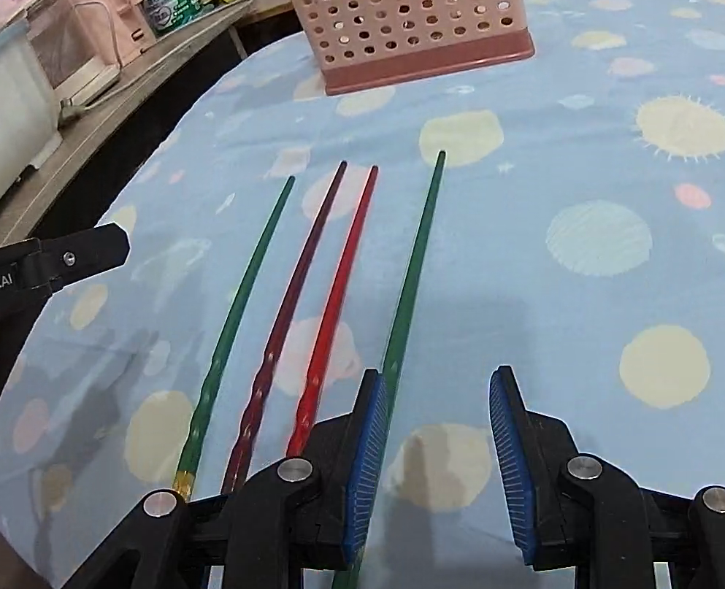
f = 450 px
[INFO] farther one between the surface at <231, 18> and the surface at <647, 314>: The surface at <231, 18>.
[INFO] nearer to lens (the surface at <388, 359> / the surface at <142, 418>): The surface at <388, 359>.
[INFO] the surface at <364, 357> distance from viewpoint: 19.4 cm.
